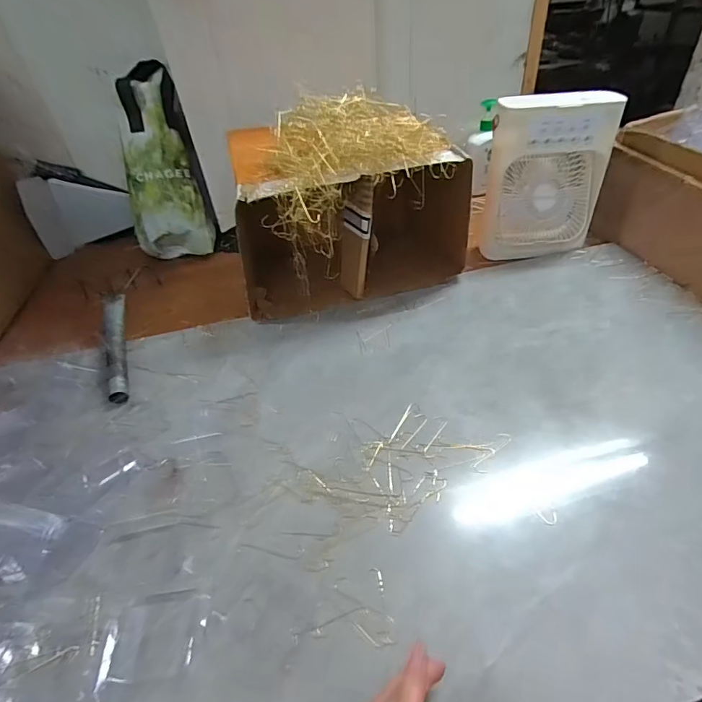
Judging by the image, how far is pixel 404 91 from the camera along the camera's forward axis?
945 mm

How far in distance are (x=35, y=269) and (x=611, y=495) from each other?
3.387 ft

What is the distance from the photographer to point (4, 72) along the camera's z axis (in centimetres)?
81.4

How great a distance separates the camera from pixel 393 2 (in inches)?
33.38

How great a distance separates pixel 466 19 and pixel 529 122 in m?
0.40

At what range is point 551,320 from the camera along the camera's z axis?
0.64 meters

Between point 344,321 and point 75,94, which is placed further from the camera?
point 75,94

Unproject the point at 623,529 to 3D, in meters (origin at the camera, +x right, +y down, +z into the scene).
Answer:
(0.264, 0.172, 0.401)

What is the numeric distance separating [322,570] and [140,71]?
86.4cm

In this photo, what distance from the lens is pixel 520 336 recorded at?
24.23 inches

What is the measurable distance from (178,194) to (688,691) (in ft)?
3.08

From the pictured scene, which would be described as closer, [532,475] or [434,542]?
[434,542]

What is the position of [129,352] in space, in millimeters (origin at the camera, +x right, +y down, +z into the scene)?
(-315, 3, 655)

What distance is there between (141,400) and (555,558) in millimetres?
517

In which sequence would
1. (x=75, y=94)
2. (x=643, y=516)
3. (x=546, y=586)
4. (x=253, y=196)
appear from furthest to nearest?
(x=75, y=94), (x=253, y=196), (x=643, y=516), (x=546, y=586)

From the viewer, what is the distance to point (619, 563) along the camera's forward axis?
0.38 m

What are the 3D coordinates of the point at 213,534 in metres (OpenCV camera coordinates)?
(-0.135, 0.182, 0.439)

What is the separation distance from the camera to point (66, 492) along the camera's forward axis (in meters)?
0.49

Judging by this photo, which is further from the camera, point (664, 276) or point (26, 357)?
point (664, 276)

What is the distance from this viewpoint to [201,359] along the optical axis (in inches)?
25.34

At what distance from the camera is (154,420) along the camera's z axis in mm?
563

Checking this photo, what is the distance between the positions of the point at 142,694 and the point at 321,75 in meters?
0.90

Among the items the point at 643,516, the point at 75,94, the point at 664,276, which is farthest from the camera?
the point at 75,94
